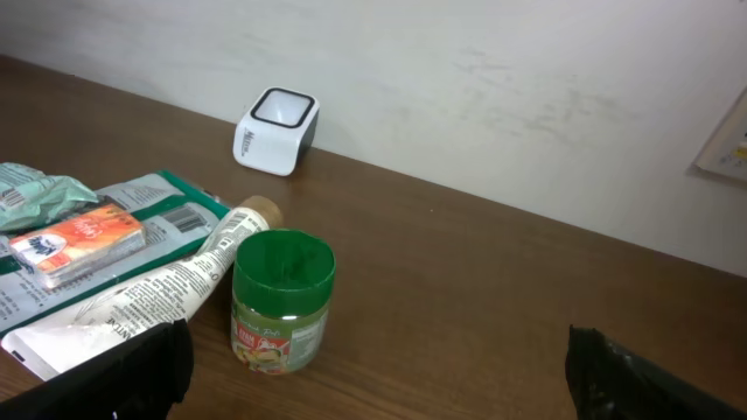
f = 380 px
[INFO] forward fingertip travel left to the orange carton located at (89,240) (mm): 179
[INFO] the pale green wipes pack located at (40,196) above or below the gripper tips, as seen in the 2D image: above
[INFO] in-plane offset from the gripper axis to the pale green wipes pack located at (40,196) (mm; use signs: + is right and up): (-268, -46)
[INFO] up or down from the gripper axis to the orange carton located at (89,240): down
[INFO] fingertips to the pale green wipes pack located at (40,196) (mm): 341
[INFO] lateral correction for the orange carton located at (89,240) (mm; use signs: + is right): -218
